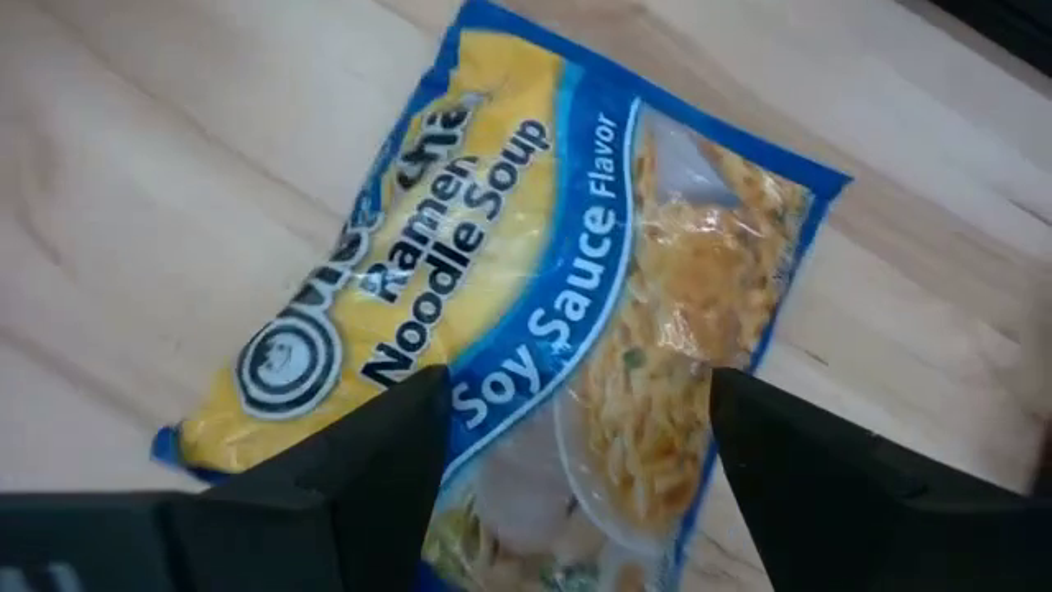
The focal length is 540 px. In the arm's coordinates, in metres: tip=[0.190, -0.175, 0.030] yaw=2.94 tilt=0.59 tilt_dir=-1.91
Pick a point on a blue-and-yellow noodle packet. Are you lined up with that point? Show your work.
Blue-and-yellow noodle packet: pixel (526, 313)
Going straight down, the gripper lands at: (579, 389)
Error right in the image ≈ -0.011 m
Error up in the image ≈ 0.016 m
Image right, in the arm's axes = (cos(yaw), sin(yaw)) = (cos(2.94), sin(2.94)) = (-0.980, 0.200)
Image up, in the arm's axes = (-sin(yaw), cos(yaw)) = (-0.200, -0.980)
Move = error right × image right + error up × image up = -0.011 × (-0.980, 0.200) + 0.016 × (-0.200, -0.980) = (0.008, -0.018) m
Target = tip + move = (0.190, -0.175) + (0.008, -0.018) = (0.198, -0.193) m
Distance to move = √(0.008² + (-0.018)²) = 0.01970 m
Lined up (within 0.02 m)? 0.01970 < 0.02, so yes
